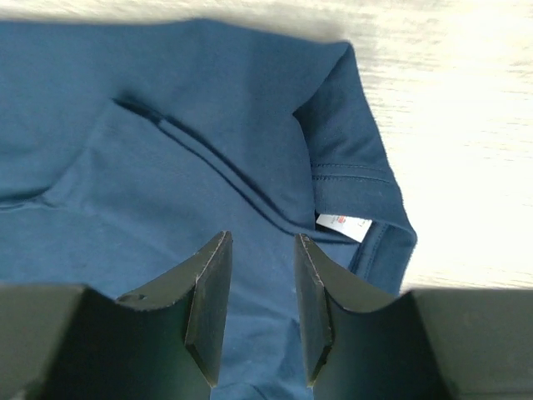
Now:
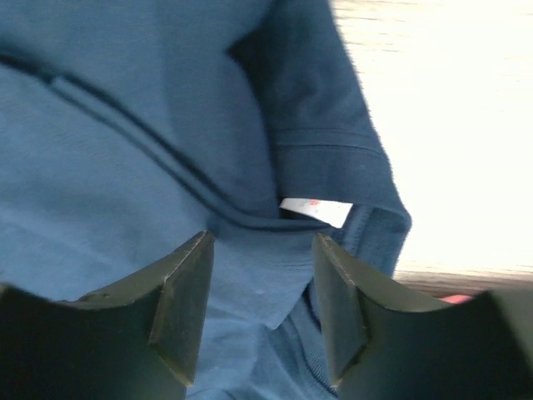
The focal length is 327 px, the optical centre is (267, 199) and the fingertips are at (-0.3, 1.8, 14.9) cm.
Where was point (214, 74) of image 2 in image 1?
[280, 126]
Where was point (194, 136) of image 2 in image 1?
[259, 166]
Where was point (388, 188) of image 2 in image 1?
[398, 210]
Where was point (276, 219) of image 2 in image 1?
[311, 230]
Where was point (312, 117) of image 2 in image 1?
[344, 157]
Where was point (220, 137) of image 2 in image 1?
[279, 167]
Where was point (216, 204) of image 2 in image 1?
[270, 215]
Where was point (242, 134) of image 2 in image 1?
[295, 166]
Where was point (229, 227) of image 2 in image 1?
[278, 233]
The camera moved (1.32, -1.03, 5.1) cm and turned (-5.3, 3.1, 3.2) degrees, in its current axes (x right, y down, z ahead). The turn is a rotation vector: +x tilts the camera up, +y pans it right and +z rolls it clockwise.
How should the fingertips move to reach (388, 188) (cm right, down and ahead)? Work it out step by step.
Match in image 1: (398, 210)
Lens distortion: small
Without the rotation = (398, 210) rotated by (5.3, -3.1, -3.2) degrees = (378, 173)
Parallax in y = 173 - 188 = -15 px
Pixels from centre = 173 - 199 = -26 px
Depth = (focal length * move down - pixels from centre * move ahead) / parallax = (327 * (-1.03) - (-26) * 5.1) / (-15) = (-336.81 - (-132.6)) / (-15) = -204.21 / (-15) = 13.6 cm
Right of the camera = (x - centre x) * depth / focal length = (388 - 267) * 13.6 / 327 = 5.0 cm
Down from the camera = (y - centre y) * depth / focal length = (188 - 199) * 13.6 / 327 = -0.5 cm
From the fingertips = (right, down, depth) - fingertips = (5.0, -0.5, 13.6) - (-0.3, 1.8, 14.9) = (5.3, -2.3, -1.3) cm
If I closed now, would that point be between the fingertips? no
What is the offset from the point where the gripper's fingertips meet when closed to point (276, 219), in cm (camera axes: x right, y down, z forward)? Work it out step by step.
Match in image 1: (311, 230)
Lens distortion: small
Without the rotation = (311, 230) rotated by (5.3, -3.1, -3.2) degrees = (294, 198)
Parallax in y = 198 - 219 = -21 px
Pixels from centre = 198 - 199 = -1 px
Depth = (focal length * move down - pixels from centre * move ahead) / parallax = (327 * (-1.03) - (-1) * 5.1) / (-21) = (-336.81 - (-5.1)) / (-21) = -331.71 / (-21) = 15.8 cm
Right of the camera = (x - centre x) * depth / focal length = (276 - 267) * 15.8 / 327 = 0.4 cm
Down from the camera = (y - centre y) * depth / focal length = (219 - 199) * 15.8 / 327 = 1.0 cm
From the fingertips = (right, down, depth) - fingertips = (0.4, 1.0, 15.8) - (-0.3, 1.8, 14.9) = (0.7, -0.8, 0.9) cm
If I closed now, would that point be between the fingertips? maybe
